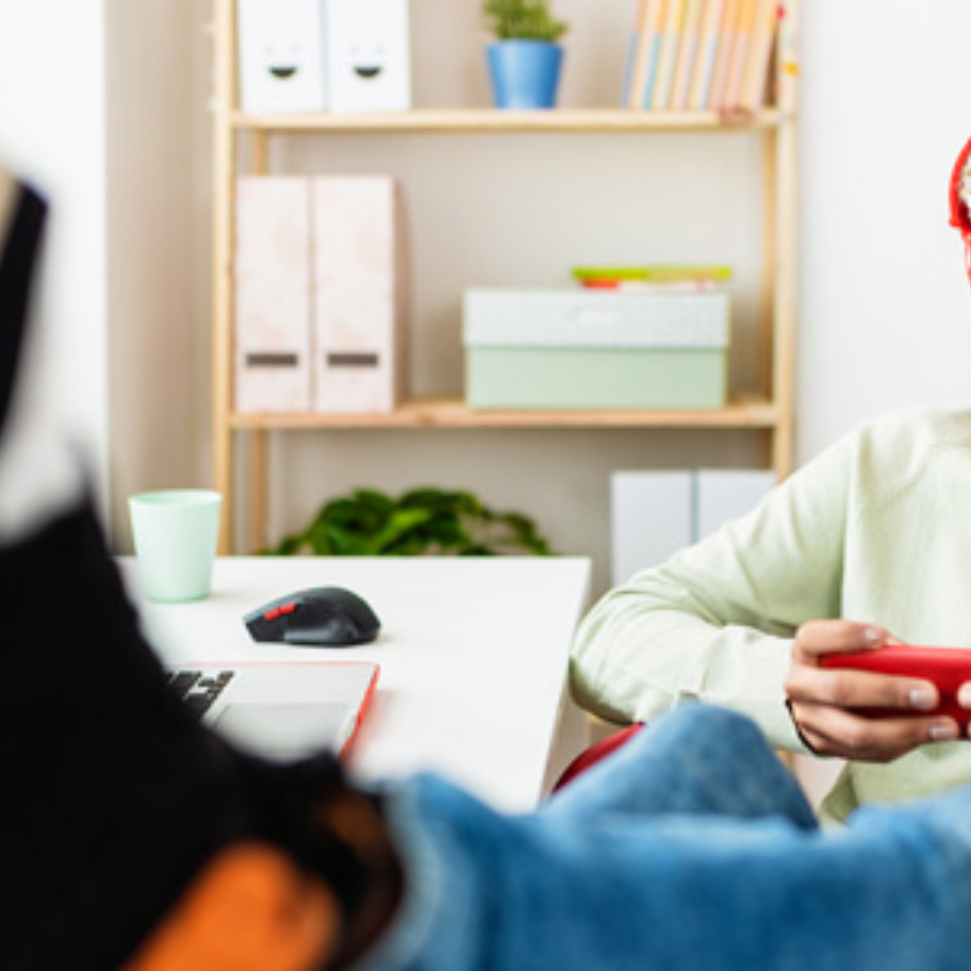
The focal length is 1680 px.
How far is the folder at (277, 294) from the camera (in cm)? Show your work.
Edges: (273, 175), (272, 413)
Actual size ≈ 35.5 cm
Apparent size = √((273 - 272)² + (413 - 175)²) = 238 px
Distance from the camera = focal length × actual size / apparent size = 1680 × 35.5 / 238 = 250.6 cm
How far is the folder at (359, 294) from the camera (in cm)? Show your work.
Edges: (357, 175), (360, 413)
Actual size ≈ 35.5 cm
Apparent size = √((360 - 357)² + (413 - 175)²) = 238 px
Distance from the camera = focal length × actual size / apparent size = 1680 × 35.5 / 238 = 250.6 cm
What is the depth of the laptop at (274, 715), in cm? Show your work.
Edges: (171, 681), (377, 681)
Actual size ≈ 13.4 cm
Apparent size = 377 - 171 = 206 px
Distance from the camera = focal length × actual size / apparent size = 1680 × 13.4 / 206 = 109.3 cm
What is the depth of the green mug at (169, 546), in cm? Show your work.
Edges: (175, 489), (175, 603)
Actual size ≈ 9.7 cm
Apparent size = 603 - 489 = 114 px
Distance from the camera = focal length × actual size / apparent size = 1680 × 9.7 / 114 = 142.9 cm
